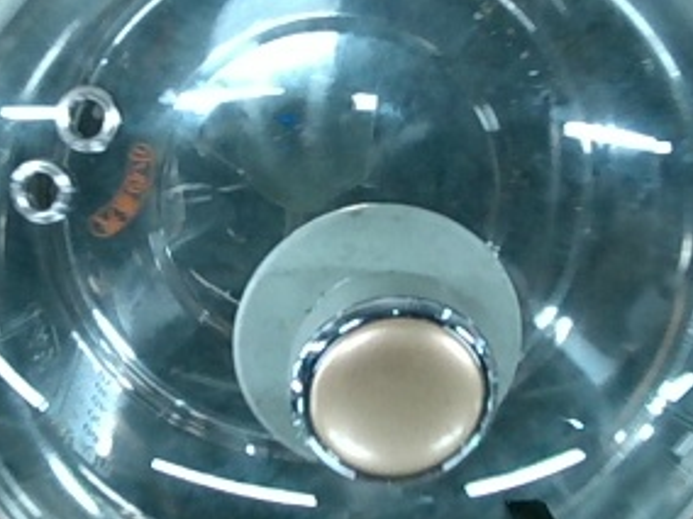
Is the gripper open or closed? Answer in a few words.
Can't tell; gripper isn't clearly visible.
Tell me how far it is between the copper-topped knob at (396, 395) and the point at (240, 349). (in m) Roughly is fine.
0.04 metres
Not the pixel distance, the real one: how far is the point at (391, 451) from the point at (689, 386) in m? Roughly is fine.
0.12 metres
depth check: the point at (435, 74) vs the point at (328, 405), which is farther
the point at (435, 74)
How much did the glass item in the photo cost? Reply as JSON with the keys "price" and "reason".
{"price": null, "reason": "The photo doesn't show what it cost, so I can't tell."}
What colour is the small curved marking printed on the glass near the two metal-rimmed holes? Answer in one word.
Orange
